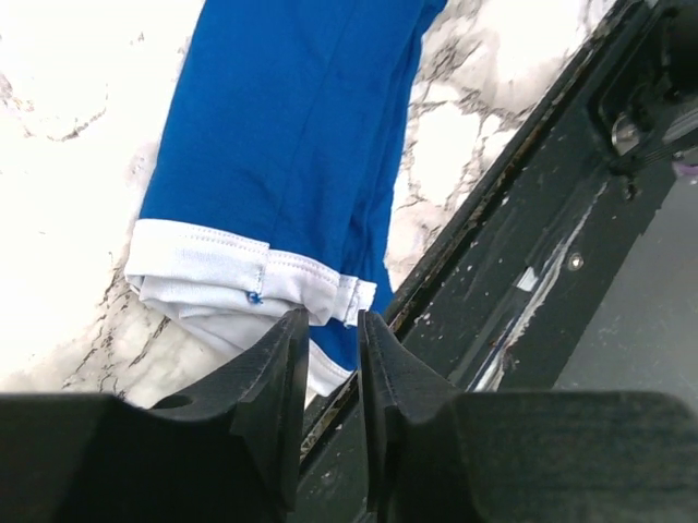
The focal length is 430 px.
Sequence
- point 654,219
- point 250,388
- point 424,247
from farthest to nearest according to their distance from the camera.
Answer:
point 654,219
point 424,247
point 250,388

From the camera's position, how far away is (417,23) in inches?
8.02

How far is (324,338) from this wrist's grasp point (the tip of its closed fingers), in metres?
0.033

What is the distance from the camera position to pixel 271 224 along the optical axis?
165 millimetres

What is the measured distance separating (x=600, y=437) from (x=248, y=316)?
0.499 feet

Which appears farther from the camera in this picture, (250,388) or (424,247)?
(424,247)

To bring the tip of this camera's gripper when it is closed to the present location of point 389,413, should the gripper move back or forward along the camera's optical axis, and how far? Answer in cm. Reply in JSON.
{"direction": "back", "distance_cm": 8.7}

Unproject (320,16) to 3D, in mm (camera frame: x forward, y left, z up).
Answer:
(175, 13, 103)

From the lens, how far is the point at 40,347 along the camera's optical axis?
15.1 centimetres

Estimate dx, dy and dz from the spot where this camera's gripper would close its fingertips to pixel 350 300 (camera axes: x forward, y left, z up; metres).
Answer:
(0.030, -0.006, 0.005)

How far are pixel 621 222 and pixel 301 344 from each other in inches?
11.19

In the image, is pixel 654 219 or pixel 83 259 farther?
pixel 654 219

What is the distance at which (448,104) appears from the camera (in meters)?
0.231

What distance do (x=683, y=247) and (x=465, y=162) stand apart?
0.252 metres

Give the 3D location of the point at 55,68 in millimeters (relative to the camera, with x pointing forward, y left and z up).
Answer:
(147, 103, 69)

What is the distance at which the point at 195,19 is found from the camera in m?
0.166

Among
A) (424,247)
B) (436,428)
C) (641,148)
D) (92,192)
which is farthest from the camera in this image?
(641,148)

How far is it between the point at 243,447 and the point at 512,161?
0.243 metres

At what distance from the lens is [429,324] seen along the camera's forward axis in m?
0.239

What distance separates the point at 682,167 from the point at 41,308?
0.440m

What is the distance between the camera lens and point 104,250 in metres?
0.158

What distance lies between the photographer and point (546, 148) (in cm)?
27.4

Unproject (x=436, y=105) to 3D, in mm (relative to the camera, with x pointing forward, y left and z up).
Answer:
(227, -45, 86)

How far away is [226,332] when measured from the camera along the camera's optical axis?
172mm

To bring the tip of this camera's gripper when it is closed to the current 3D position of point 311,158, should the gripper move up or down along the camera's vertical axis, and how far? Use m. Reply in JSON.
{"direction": "up", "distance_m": 0.063}

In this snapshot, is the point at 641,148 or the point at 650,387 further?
the point at 650,387

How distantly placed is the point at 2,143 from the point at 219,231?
0.076 meters
